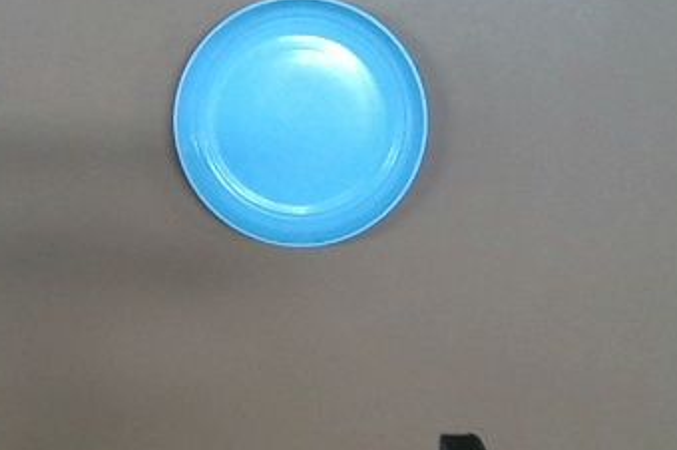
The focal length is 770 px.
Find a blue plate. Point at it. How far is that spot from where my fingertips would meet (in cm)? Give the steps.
Where the fingertips would meet: pixel (214, 447), depth ≈ 16.4 cm
Blue plate: pixel (297, 114), depth ≈ 61.6 cm
Ahead = object depth - fingertip depth = 61.6 - 16.4 = 45.2 cm
Right of the fingertips ≈ 3.7 cm
Down from the fingertips ≈ -10.1 cm
Total distance = √(ahead² + right² + down²) = √(45.2² + 3.7² + (-10.1)²) = 46.5 cm
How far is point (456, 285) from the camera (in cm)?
63.7
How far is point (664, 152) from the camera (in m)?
0.607
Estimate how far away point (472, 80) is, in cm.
60.7
